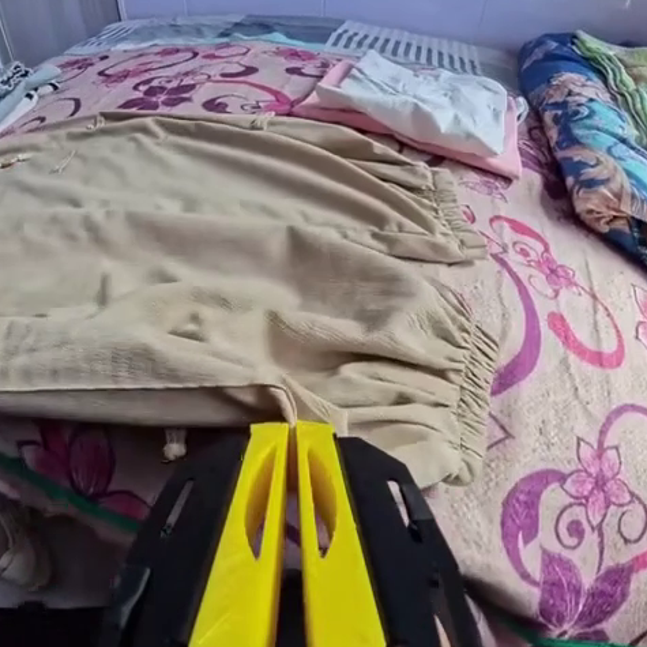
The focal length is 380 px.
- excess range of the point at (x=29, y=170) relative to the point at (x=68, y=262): 12.1 centimeters
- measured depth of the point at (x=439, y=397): 23.4 centimeters
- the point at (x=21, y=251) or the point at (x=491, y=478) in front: The point at (x=491, y=478)
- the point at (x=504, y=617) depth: 18.5 centimeters
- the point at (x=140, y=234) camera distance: 31.3 centimeters
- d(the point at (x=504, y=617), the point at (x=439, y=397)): 15.4 centimeters
